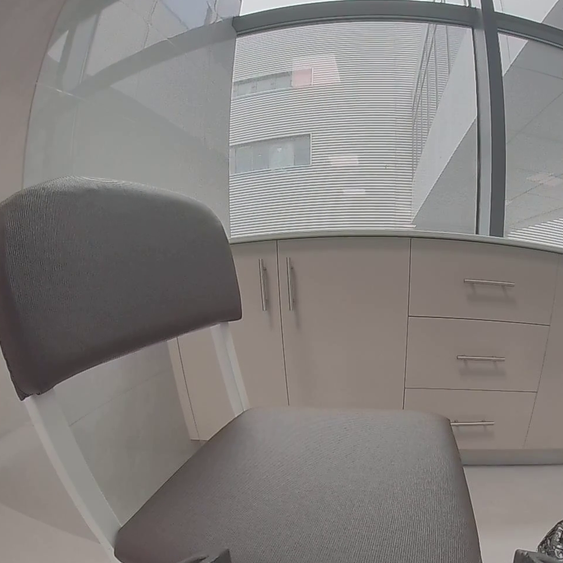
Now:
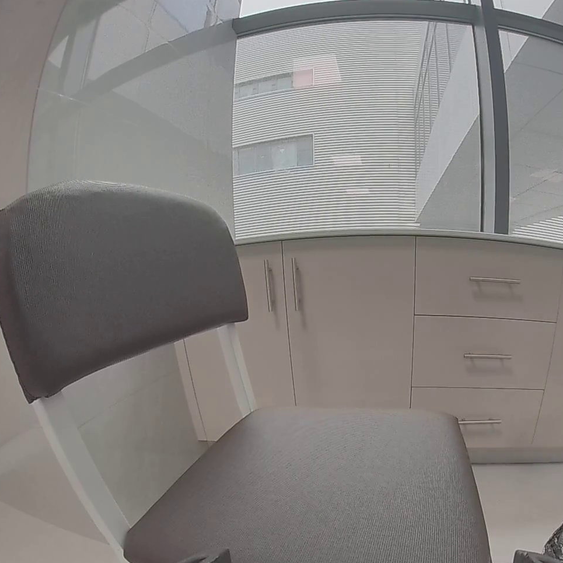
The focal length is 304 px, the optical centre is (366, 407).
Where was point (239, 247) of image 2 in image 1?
[234, 246]
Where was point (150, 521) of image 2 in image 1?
[141, 520]
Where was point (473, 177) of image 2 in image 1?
[469, 180]
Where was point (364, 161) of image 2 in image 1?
[361, 162]
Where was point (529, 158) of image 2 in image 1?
[525, 162]
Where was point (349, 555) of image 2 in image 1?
[340, 556]
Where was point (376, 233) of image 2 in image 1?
[371, 234]
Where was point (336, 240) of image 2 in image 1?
[332, 240]
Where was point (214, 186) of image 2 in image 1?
[210, 184]
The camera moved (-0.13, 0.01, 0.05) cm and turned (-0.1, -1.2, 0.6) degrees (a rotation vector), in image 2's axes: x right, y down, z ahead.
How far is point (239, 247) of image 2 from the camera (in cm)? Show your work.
Same point in image 1: (234, 246)
Lens distortion: too large to triangulate
Estimated depth ≈ 77.5 cm
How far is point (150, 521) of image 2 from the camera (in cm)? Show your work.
Same point in image 1: (141, 520)
Lens distortion: too large to triangulate
Estimated depth ≈ 28.8 cm
